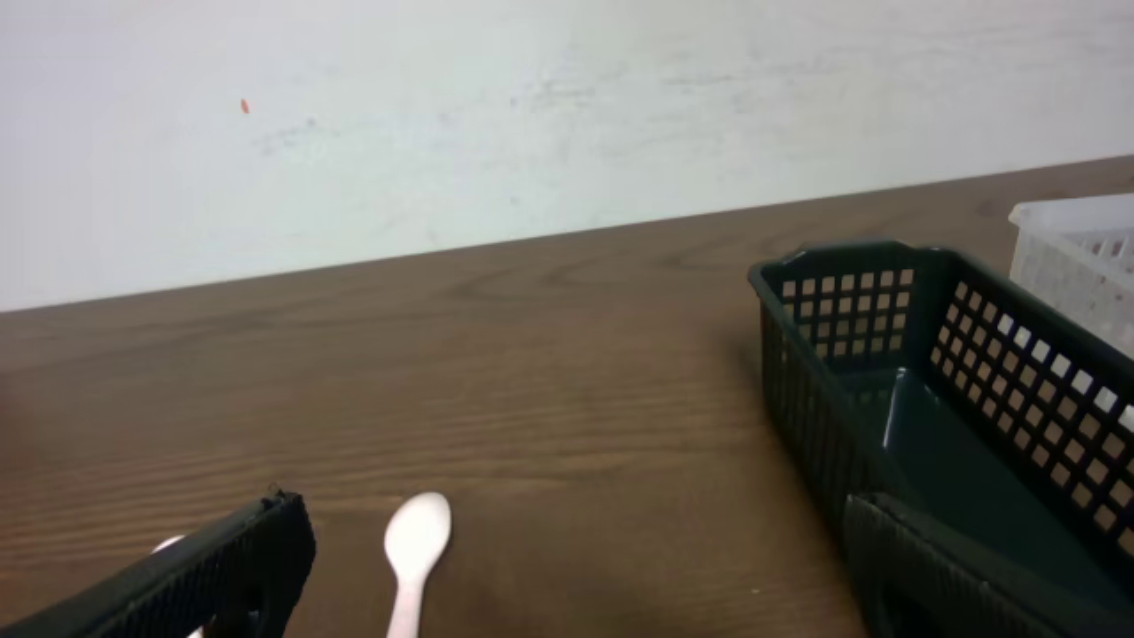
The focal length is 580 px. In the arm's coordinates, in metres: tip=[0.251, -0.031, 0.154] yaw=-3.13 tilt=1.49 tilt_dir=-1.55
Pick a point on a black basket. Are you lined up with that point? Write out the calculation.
Black basket: at (833, 408)
Going straight down, the gripper lands: below the picture
Error right in the picture ≈ 0.106 m
Error up in the picture ≈ 0.127 m
Picture right, in the arm's axes = (cos(yaw), sin(yaw)) = (cos(-3.13), sin(-3.13)) = (-1.000, -0.012)
Picture up, in the arm's axes = (-sin(yaw), cos(yaw)) = (0.012, -1.000)
Move = error right × picture right + error up × picture up = 0.106 × (-1.000, -0.012) + 0.127 × (0.012, -1.000) = (-0.104, -0.128) m
Target = tip + move = (0.251, -0.031) + (-0.104, -0.128) = (0.147, -0.159) m
Distance to move = √((-0.104)² + (-0.128)²) = 0.165 m
Lined up (within 0.02 m)? 0.165 ≥ 0.02, so no
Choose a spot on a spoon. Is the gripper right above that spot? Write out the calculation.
Spoon: at (417, 543)
Going straight down, the gripper lands: below the picture
Error right in the picture ≈ -0.089 m
Error up in the picture ≈ 0.125 m
Picture right, in the arm's axes = (cos(yaw), sin(yaw)) = (cos(-3.13), sin(-3.13)) = (-1.000, -0.012)
Picture up, in the arm's axes = (-sin(yaw), cos(yaw)) = (0.012, -1.000)
Move = error right × picture right + error up × picture up = -0.089 × (-1.000, -0.012) + 0.125 × (0.012, -1.000) = (0.090, -0.124) m
Target = tip + move = (0.251, -0.031) + (0.090, -0.124) = (0.341, -0.155) m
Distance to move = √(0.090² + (-0.124)²) = 0.153 m
Lined up (within 0.02 m)? 0.153 ≥ 0.02, so no
